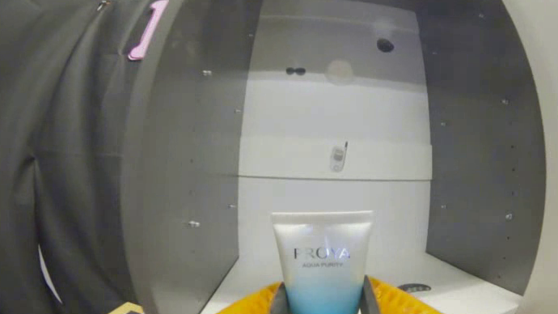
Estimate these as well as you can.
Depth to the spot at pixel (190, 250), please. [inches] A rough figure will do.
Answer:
10 in
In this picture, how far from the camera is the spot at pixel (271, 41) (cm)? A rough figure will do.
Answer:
50 cm
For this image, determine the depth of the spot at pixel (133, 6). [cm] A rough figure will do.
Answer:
78 cm
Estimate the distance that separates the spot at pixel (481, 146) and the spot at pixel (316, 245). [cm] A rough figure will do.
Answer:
32 cm
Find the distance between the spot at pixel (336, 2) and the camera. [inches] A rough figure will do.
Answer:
20 in
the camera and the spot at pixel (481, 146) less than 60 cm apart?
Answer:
Yes
